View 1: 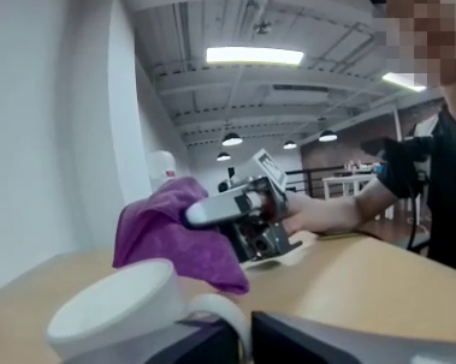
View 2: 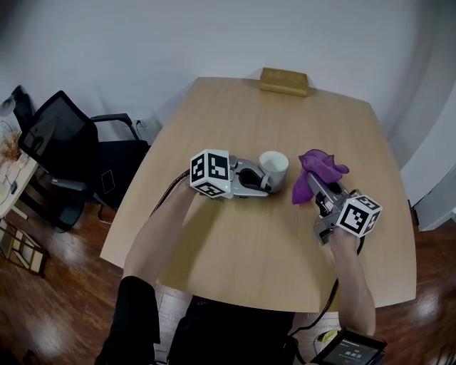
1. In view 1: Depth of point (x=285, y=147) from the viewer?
5.47 meters.
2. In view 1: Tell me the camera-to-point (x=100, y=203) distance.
0.90 meters.
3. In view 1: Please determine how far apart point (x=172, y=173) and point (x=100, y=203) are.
0.89 meters.
